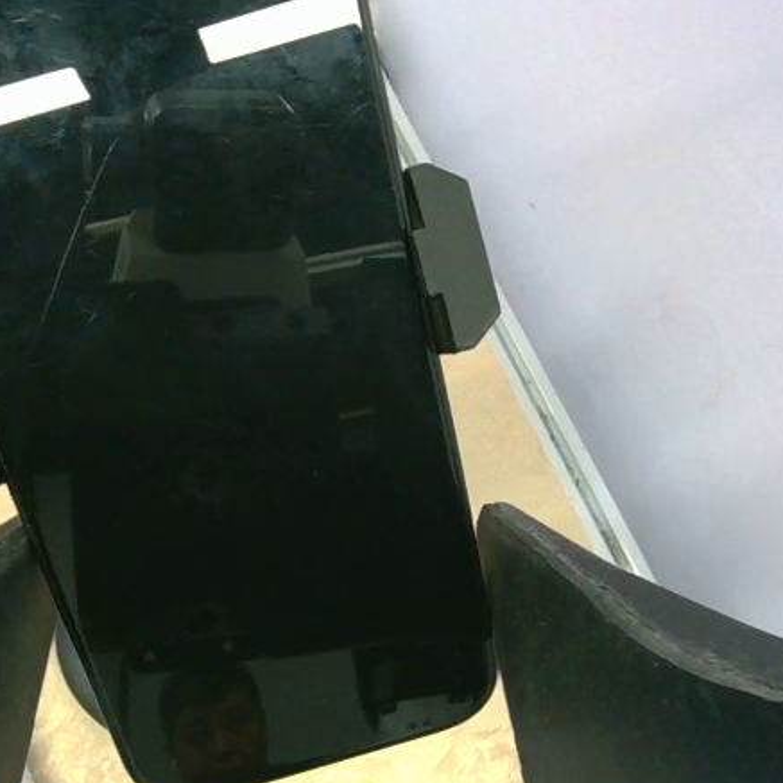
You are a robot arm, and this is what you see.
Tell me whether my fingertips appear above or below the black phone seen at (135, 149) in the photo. Below.
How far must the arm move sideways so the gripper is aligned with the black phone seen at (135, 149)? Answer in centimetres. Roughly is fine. 2 centimeters left.
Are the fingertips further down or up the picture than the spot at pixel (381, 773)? Up.
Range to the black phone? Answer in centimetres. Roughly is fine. Roughly 11 centimeters.
